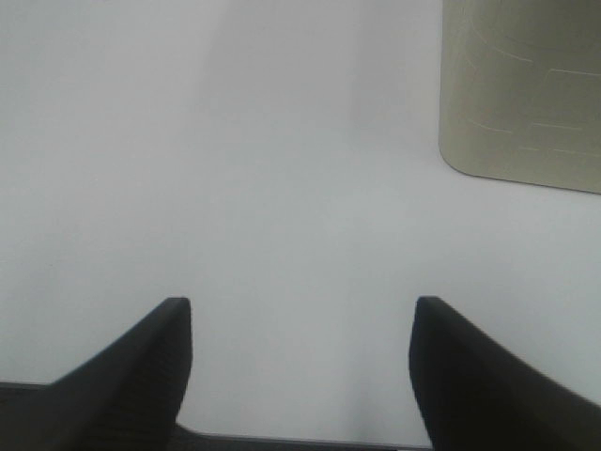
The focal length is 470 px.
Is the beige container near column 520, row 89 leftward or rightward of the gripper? right
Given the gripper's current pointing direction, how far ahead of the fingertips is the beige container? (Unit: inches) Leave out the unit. 9
